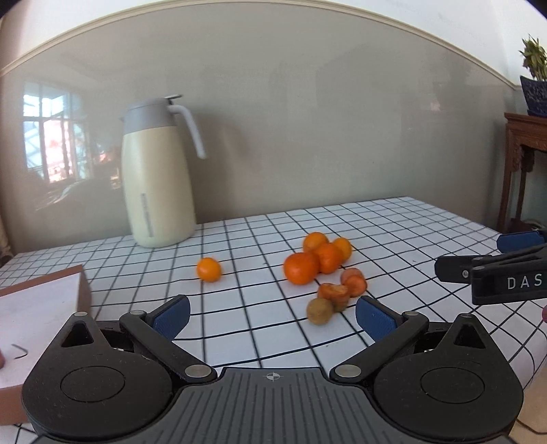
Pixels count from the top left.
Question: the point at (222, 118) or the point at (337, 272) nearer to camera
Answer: The point at (337, 272) is nearer the lens.

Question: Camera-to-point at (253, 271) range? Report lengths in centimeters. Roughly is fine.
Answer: Its depth is about 35 centimetres.

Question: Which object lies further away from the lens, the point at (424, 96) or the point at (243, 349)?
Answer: Probably the point at (424, 96).

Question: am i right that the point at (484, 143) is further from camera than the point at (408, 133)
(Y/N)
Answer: Y

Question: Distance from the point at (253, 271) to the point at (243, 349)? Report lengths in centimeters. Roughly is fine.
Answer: 14 centimetres

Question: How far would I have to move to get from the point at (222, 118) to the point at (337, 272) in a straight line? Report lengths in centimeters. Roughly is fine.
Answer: Just about 42 centimetres.

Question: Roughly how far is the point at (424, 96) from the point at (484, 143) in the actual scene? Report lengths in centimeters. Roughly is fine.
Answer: Best guess: 42 centimetres.

